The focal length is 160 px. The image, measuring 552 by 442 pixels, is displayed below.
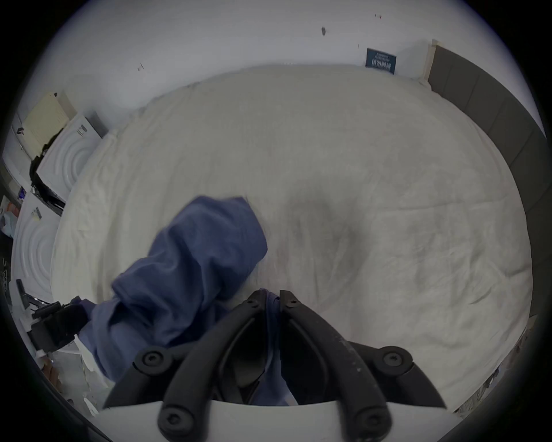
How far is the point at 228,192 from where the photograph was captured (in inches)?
7.67

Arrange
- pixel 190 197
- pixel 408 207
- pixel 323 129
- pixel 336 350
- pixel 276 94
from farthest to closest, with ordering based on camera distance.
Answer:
pixel 276 94 > pixel 323 129 > pixel 190 197 > pixel 408 207 > pixel 336 350

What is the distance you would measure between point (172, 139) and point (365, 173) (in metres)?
0.370

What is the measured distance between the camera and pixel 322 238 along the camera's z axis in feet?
0.523

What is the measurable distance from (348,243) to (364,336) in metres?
0.097

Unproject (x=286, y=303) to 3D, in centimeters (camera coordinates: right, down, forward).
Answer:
(0.6, 4.7, 8.7)

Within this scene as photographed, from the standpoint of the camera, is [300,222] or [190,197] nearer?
[300,222]

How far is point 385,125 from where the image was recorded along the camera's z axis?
22.3 centimetres

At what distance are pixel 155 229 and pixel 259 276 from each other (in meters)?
0.162

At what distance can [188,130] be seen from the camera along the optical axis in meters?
0.284

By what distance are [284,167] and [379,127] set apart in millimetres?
200

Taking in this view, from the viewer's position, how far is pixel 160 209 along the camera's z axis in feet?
0.655

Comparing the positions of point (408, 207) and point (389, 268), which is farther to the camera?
point (408, 207)

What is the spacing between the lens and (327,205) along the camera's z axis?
173mm

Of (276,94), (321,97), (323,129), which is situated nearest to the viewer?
(323,129)

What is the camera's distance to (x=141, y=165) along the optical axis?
0.860 ft

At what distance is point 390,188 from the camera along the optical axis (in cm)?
17.1

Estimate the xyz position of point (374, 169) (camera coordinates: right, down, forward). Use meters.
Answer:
(0.131, -0.068, 0.185)

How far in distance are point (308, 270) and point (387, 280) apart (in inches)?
3.27

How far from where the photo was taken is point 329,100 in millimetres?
272

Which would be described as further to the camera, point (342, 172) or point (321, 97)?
point (321, 97)

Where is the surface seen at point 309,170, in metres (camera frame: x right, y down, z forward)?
(0.042, -0.063, 0.194)

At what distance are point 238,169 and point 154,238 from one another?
0.144m
